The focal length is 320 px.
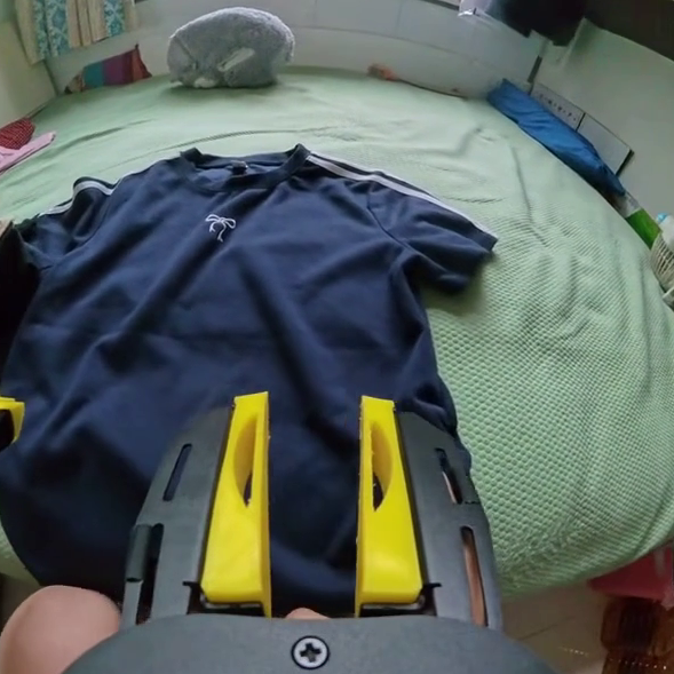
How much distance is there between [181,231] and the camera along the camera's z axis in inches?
16.53

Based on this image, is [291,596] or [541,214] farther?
[541,214]

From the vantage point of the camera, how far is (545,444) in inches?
11.61

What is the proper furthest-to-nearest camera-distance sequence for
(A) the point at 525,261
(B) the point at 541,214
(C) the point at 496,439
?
(B) the point at 541,214 → (A) the point at 525,261 → (C) the point at 496,439

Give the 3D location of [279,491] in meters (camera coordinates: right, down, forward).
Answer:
(-0.049, 0.130, 0.248)

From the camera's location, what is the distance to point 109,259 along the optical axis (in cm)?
36.9

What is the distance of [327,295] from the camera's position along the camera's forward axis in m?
0.371

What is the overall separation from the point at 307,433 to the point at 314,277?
0.190 m

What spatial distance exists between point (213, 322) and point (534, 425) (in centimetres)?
37.6

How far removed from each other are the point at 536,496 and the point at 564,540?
8.3 centimetres

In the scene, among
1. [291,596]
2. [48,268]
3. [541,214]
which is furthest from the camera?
[541,214]

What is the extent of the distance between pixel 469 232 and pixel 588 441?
32.0 centimetres

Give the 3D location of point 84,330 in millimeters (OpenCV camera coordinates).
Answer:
(-294, -24, 308)

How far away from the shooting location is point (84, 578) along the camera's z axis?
189 millimetres

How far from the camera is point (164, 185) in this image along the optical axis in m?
0.462

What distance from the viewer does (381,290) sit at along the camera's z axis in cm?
37.6

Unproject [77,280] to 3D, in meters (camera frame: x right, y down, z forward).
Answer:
(-0.331, -0.092, 0.335)

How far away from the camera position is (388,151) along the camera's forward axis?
0.630 m

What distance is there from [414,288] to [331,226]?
0.167 meters

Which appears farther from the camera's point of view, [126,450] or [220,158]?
[220,158]

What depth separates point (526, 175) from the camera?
28.89 inches

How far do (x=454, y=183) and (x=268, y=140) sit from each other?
0.397m

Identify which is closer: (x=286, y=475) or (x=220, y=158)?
(x=286, y=475)
